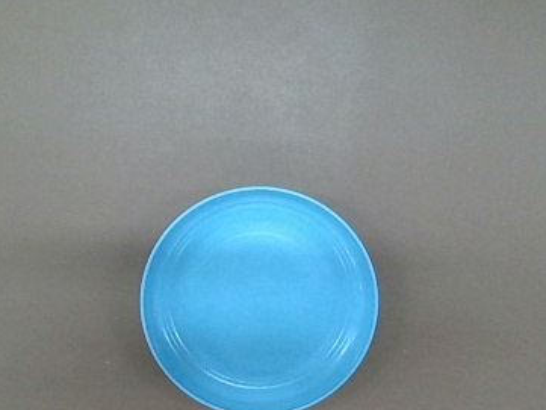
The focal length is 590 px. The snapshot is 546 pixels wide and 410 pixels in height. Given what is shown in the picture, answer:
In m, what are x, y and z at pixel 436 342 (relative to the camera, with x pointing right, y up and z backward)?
(0.144, -0.122, -0.518)

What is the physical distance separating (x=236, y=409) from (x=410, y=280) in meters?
0.19

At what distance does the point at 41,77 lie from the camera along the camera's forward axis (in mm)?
478

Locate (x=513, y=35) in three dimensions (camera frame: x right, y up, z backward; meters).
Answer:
(0.193, 0.135, -0.495)

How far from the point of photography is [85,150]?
1.594 ft

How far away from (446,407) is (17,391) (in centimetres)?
38.8

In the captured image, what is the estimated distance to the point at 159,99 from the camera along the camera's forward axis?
48.5cm

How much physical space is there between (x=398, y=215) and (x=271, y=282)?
0.400 feet

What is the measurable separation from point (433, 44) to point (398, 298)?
0.21 metres

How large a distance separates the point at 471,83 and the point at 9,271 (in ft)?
1.37

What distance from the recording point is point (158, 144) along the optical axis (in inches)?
19.24

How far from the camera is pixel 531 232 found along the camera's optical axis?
0.51 meters

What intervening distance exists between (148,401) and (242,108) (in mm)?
270

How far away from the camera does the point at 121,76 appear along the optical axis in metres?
0.48

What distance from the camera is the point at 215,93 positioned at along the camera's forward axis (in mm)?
487

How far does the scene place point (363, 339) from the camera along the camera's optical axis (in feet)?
1.62

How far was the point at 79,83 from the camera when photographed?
481 millimetres

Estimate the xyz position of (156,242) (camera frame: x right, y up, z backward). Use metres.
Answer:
(-0.100, -0.033, -0.497)
